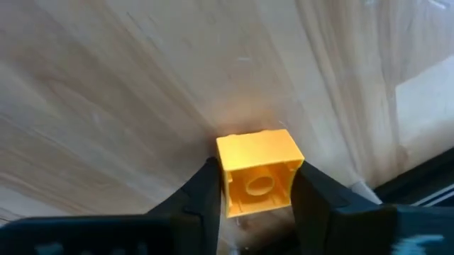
1. Hey, how wide's the orange block? Answer in a sentence.
The true width of the orange block is 3.0 cm.
